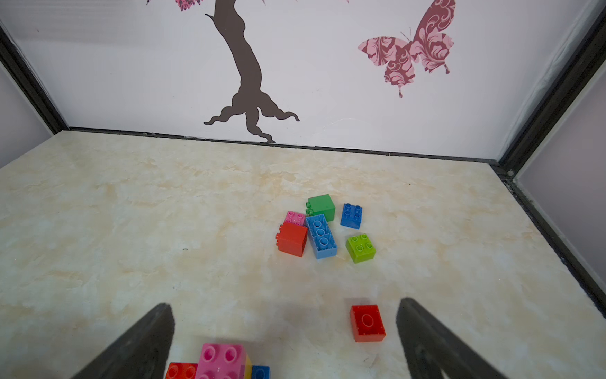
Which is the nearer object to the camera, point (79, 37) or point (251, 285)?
point (251, 285)

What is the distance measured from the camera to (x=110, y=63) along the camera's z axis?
0.53 m

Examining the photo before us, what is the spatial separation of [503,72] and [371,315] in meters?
0.52

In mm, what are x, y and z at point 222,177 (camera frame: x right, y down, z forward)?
(-177, -25, 491)

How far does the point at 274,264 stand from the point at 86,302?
26.4 centimetres

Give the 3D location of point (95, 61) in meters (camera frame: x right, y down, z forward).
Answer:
(-0.513, -0.294, 0.525)

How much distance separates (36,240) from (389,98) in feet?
2.37

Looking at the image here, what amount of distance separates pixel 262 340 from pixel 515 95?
0.65 metres

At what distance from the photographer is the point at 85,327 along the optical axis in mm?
282

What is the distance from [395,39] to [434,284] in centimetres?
42.0

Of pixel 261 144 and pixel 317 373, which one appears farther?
pixel 261 144

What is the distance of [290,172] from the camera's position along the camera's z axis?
20.11 inches

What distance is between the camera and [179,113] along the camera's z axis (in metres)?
0.59

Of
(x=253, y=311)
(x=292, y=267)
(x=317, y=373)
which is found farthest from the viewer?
(x=292, y=267)

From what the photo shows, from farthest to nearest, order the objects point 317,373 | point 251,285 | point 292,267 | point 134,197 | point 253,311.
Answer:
point 134,197, point 292,267, point 251,285, point 253,311, point 317,373

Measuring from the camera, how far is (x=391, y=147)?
60.1 centimetres

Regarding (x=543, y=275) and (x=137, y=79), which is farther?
(x=137, y=79)

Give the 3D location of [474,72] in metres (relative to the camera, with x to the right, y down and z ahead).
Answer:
(0.345, -0.222, 0.495)

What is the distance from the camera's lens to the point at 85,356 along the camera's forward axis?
0.26 meters

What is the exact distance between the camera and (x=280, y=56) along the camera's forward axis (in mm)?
497

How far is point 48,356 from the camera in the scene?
0.26 metres

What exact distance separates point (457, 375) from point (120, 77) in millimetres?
759

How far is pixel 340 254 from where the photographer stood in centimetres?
37.3
